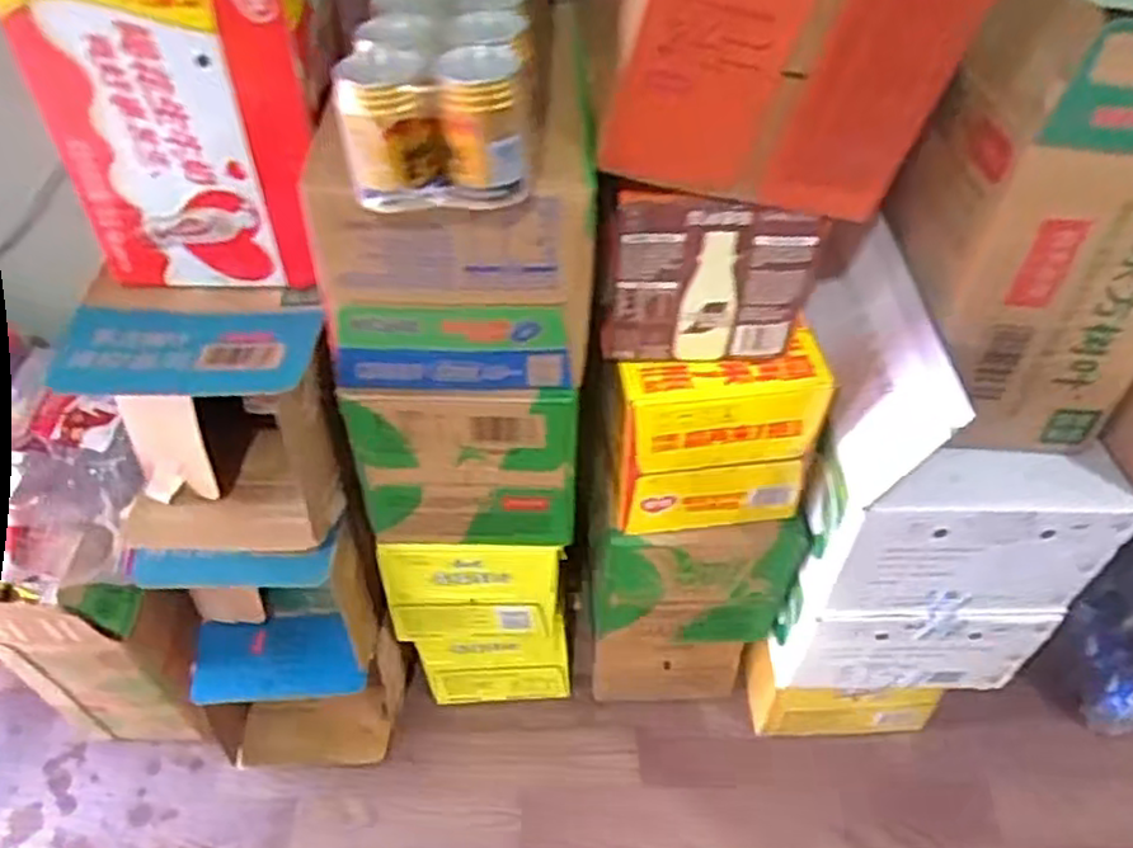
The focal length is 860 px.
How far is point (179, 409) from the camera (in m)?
0.793
